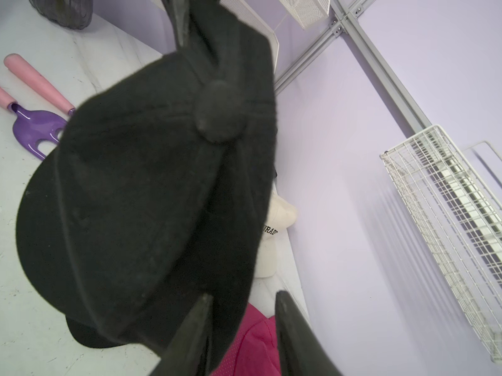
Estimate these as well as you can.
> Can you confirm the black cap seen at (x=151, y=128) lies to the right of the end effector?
No
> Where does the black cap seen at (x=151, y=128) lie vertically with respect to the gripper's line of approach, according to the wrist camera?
From the hand camera's perspective, the black cap seen at (x=151, y=128) is offset from the gripper centerline by 7.0 centimetres up.
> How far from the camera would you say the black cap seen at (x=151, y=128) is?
Looking through the camera, the black cap seen at (x=151, y=128) is about 7.7 centimetres away.
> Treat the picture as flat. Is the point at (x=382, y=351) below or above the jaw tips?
The point at (x=382, y=351) appears below the jaw tips in the picture.
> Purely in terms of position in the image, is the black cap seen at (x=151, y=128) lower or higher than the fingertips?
The black cap seen at (x=151, y=128) is higher in the image.
